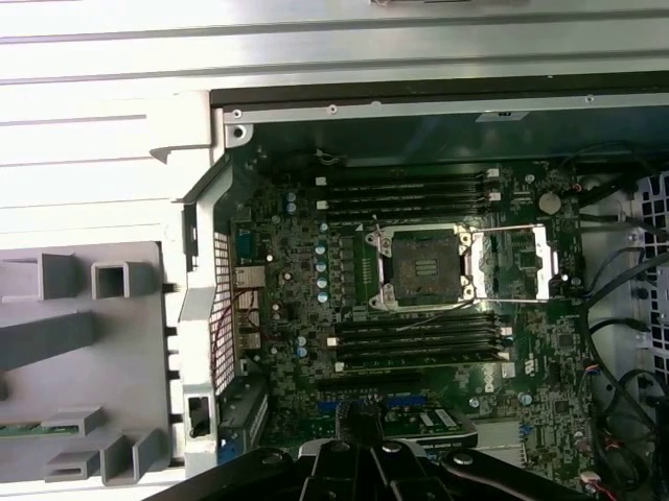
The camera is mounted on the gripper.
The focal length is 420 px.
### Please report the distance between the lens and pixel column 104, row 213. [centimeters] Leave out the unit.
38.0

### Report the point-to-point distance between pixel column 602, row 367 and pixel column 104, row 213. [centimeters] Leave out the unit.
46.4

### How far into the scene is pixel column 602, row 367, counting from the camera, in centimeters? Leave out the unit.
35.2

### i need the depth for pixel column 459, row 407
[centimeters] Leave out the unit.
36.1

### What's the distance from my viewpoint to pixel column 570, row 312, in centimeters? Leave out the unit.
36.6

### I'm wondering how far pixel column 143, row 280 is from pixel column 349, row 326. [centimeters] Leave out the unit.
18.5

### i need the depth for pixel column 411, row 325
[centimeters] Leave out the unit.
36.1

